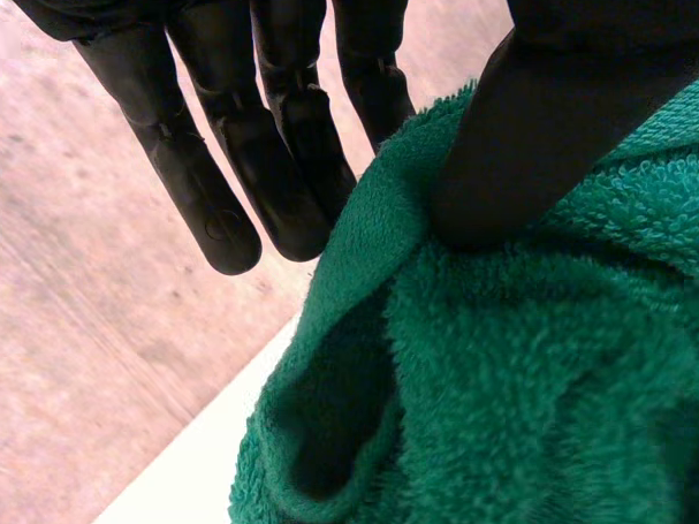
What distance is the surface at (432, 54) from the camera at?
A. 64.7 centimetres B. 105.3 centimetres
B
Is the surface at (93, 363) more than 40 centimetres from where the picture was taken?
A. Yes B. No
A
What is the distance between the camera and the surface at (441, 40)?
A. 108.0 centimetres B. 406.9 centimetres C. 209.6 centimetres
A
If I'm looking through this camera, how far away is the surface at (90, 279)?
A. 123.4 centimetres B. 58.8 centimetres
B
